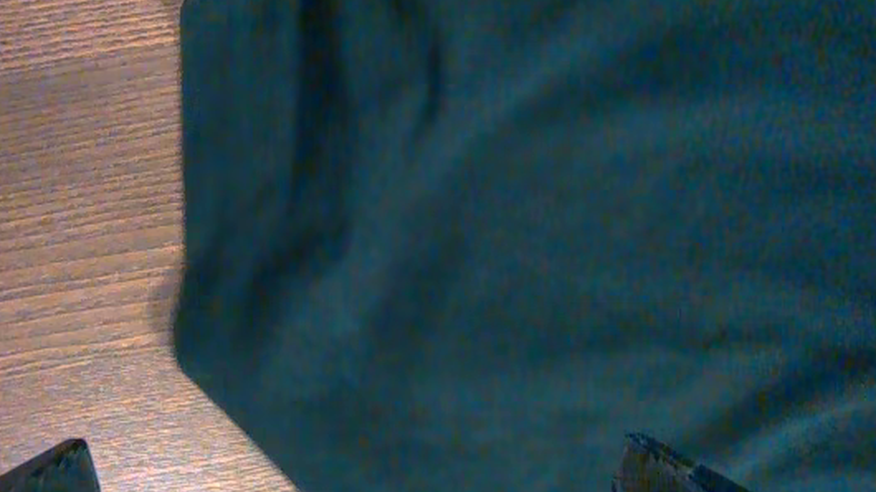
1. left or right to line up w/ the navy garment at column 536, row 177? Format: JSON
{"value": "right"}
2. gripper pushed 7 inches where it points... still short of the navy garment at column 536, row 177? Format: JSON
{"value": false}
